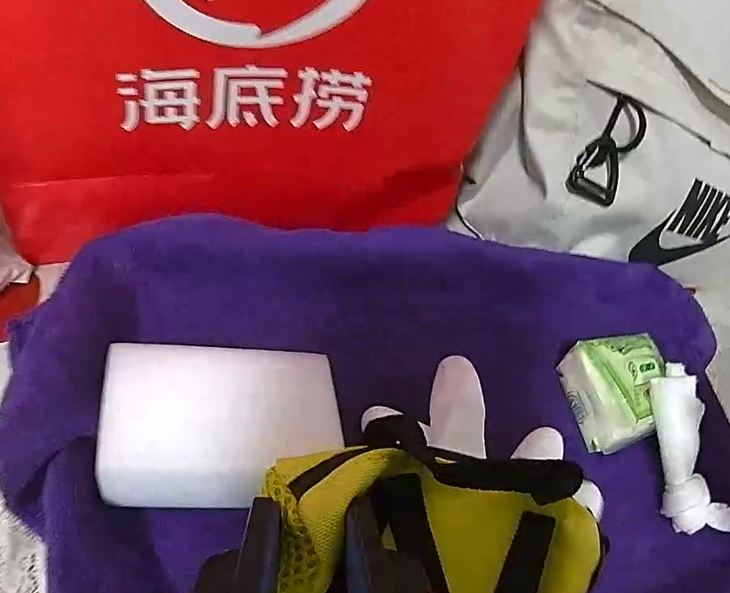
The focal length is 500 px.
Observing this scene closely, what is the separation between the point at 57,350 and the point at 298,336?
10.0 cm

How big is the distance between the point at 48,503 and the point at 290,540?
0.258ft

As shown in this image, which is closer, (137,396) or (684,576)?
(137,396)

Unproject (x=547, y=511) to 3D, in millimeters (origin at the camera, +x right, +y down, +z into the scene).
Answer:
(55, 61, 129)

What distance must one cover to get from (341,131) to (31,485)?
0.574 ft

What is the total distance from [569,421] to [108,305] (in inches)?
8.56

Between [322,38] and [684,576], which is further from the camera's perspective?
[684,576]

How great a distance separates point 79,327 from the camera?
0.513 ft

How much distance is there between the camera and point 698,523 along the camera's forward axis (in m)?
0.193

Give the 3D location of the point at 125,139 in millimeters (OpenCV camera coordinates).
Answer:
(-92, -66, 175)

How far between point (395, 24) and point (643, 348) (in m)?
0.204

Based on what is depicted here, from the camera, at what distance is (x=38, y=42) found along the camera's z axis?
0.130m

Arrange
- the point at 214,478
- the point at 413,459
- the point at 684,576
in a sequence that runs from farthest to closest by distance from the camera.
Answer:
1. the point at 684,576
2. the point at 214,478
3. the point at 413,459

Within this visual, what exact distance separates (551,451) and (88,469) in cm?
18.0

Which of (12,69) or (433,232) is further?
(433,232)

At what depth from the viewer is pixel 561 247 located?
27.4 centimetres

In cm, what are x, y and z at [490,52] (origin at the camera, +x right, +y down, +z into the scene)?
(5.4, -10.4, 18.6)

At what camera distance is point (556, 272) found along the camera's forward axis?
0.259 m

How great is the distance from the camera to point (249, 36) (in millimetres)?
156

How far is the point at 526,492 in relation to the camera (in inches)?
4.86

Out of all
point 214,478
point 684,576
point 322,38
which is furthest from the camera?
point 684,576

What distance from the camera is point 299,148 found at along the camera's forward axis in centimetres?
20.2

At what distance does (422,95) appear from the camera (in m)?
0.196
